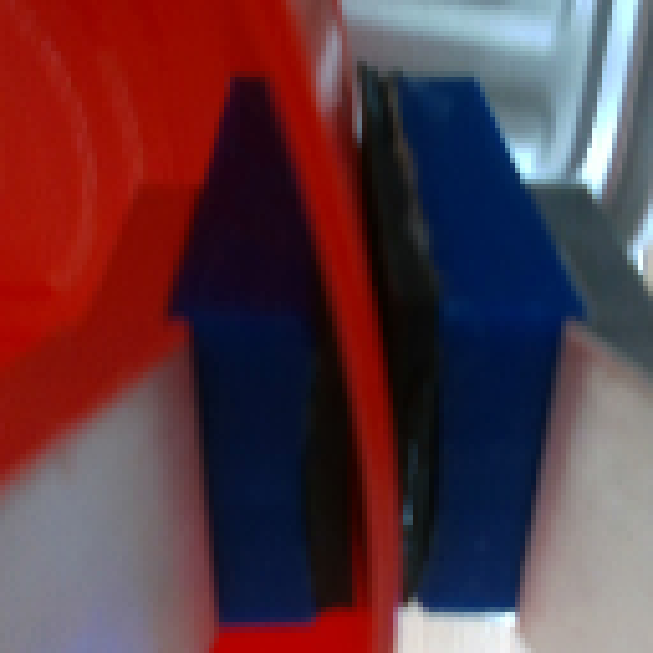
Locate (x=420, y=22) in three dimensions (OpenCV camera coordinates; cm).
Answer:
(3.6, -8.7, 24.5)

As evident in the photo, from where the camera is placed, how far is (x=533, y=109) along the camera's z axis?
0.809 ft

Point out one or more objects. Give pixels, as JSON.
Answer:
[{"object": "red bowl", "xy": [114, 232]}]

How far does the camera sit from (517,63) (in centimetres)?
24.4

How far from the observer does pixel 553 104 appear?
0.805 feet

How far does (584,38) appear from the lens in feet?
0.783

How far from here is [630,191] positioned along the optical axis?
24.9cm

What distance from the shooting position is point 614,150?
0.247 m

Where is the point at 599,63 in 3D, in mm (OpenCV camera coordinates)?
(103, -74, 240)

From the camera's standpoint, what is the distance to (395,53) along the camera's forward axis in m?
0.249

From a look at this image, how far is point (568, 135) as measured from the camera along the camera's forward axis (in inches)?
9.74
